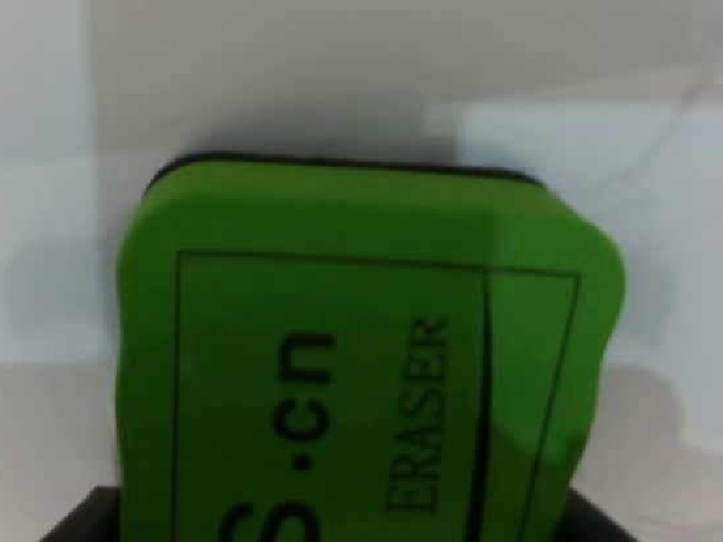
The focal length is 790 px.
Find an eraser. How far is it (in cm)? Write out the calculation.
Location: (364, 393)
Endpoints: (118, 387), (597, 393)
Span in the image = sqrt((597 - 118)**2 + (393 - 387)**2) = 479 px
Physical span ~ 5.4 cm
Distance = focal length * physical span / span in the image = 790 * 5.4 / 479 = 8.9 cm
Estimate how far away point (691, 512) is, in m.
0.128
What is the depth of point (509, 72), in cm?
9.5
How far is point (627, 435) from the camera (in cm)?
12.0
